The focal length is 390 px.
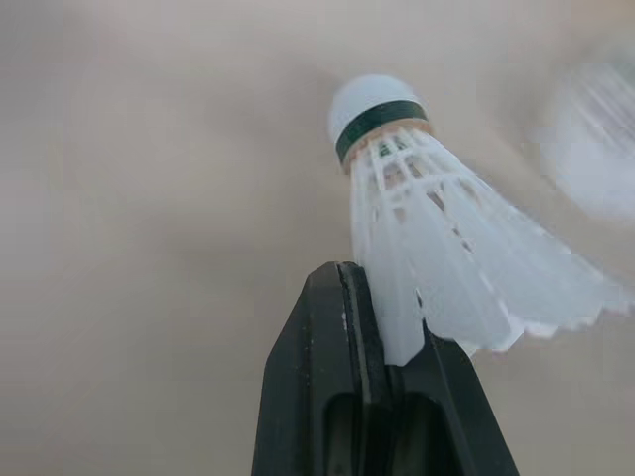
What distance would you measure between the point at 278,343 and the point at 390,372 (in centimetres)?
1.9

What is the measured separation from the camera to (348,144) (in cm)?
10.5

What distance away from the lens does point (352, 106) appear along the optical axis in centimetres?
10.6

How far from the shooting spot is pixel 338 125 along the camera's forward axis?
0.11 metres

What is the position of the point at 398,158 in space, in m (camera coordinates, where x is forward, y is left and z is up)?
(0.093, -0.019, 0.019)

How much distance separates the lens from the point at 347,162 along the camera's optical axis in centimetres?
10.6

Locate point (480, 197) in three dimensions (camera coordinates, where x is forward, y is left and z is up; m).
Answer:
(0.085, -0.035, 0.009)

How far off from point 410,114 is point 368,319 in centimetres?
6.1

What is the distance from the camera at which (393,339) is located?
6.3 cm

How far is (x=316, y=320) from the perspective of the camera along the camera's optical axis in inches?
2.53

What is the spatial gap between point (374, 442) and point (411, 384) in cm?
1.1

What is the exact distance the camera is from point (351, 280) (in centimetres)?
7.5

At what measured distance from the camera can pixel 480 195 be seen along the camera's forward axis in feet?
0.28

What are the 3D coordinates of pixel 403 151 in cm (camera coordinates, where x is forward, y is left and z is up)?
(9.4, -2.0, 2.1)

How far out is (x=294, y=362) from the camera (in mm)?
61
